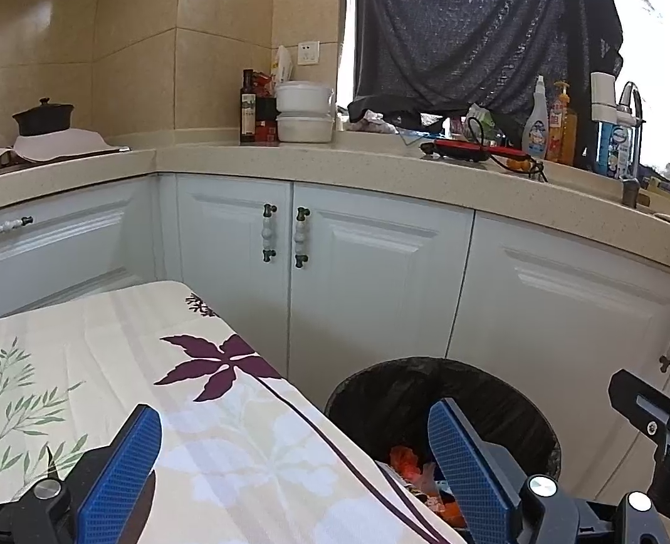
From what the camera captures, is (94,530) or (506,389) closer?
(94,530)

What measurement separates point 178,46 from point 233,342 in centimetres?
93.2

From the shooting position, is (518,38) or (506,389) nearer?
(506,389)

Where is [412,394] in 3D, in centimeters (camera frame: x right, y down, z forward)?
(10.7, 16.1, 49.0)

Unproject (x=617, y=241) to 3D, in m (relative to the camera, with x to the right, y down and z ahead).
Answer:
(0.420, -0.056, 0.455)

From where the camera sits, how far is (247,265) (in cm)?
82.7

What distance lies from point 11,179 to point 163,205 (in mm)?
413

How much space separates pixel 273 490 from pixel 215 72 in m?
1.154

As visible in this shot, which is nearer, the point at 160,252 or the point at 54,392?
the point at 54,392

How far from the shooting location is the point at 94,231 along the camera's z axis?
0.744 meters

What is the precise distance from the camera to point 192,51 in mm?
926

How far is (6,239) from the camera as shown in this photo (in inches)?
21.48

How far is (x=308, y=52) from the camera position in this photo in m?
1.174

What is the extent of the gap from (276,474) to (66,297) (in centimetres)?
73.6

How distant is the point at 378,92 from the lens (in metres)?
1.181

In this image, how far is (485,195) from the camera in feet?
1.769

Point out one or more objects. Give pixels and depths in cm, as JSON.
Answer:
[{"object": "floral tablecloth", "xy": [51, 413], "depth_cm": 23.8}]

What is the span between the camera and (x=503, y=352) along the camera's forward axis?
0.614m
